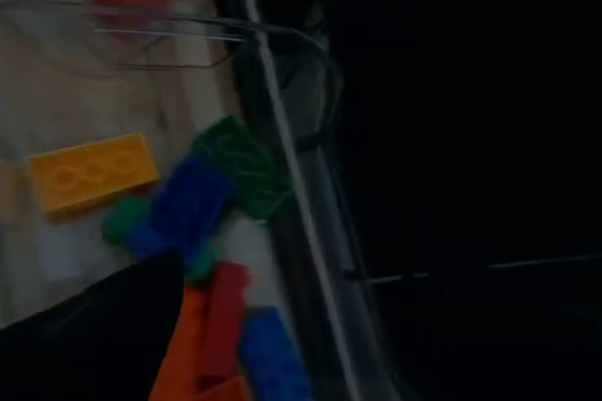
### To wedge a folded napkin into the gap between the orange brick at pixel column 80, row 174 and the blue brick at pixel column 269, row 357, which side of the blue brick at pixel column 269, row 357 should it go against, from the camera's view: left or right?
Left.

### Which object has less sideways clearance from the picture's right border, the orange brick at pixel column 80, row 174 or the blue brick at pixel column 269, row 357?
The blue brick.

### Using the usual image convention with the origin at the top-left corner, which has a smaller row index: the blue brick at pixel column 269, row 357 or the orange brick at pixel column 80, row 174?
The orange brick.

